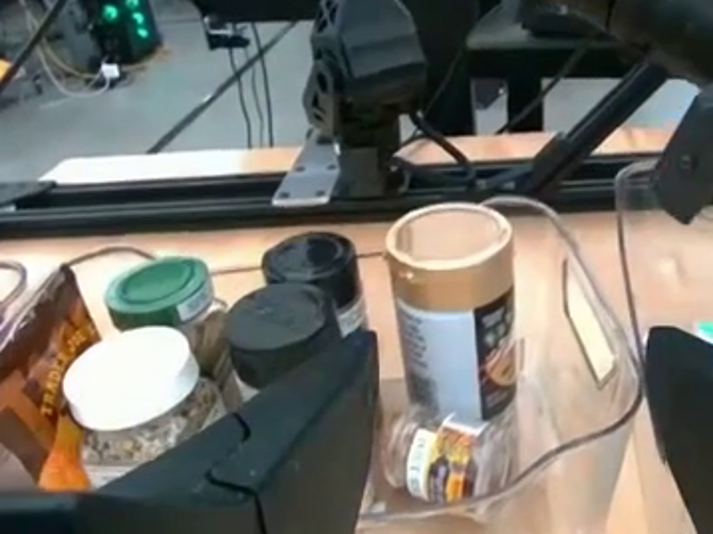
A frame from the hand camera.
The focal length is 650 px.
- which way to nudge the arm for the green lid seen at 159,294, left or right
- Easy: left.
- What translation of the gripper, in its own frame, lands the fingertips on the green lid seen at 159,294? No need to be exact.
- The hand-frame displacement from the fingertips to the green lid seen at 159,294 is 14 centimeters left, 6 centimeters down and 15 centimeters forward.
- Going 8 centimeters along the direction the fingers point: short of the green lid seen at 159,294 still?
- Yes.
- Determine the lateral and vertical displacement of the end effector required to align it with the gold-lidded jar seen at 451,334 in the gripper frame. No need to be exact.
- It's 1 centimeter left and 8 centimeters down in the gripper's frame.
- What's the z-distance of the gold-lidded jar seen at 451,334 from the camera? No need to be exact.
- Depth: 29 centimeters.
